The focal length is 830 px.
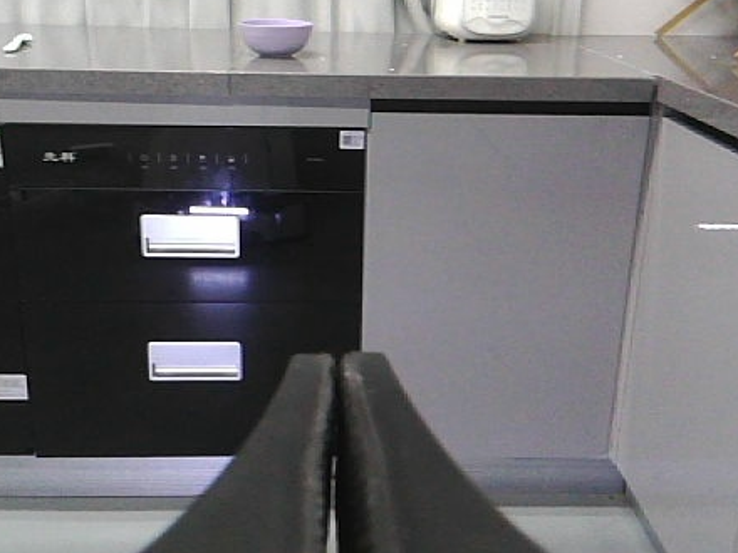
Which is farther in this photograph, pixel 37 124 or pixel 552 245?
pixel 552 245

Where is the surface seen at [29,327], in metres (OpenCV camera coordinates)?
(-0.594, 0.089, 1.467)

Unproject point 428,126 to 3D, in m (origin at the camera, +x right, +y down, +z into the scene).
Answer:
(0.098, -0.246, 1.360)

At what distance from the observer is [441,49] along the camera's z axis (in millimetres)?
1622

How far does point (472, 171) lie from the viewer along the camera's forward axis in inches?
54.93

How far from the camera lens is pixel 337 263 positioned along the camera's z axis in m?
1.456

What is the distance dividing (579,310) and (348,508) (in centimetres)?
145.9

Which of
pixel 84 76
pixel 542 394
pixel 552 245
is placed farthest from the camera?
pixel 542 394

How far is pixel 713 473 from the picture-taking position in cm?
121.5

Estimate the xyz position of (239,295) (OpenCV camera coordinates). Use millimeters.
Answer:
(-227, 34, 1467)

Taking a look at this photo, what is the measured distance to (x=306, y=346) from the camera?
1515mm

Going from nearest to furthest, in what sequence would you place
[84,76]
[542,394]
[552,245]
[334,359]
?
[334,359] → [84,76] → [552,245] → [542,394]

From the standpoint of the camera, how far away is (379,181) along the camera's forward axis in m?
1.398

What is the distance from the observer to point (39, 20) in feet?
6.093

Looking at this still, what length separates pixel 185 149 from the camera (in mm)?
1357

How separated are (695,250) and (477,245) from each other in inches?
13.95

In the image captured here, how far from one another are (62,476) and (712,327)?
1164 mm

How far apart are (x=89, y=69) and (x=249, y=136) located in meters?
0.270

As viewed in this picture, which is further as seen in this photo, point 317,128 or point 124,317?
point 124,317

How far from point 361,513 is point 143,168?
1346mm

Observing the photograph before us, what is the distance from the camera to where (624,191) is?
4.657 ft

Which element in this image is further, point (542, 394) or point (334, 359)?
point (542, 394)

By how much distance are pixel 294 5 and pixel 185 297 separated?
78.8 centimetres
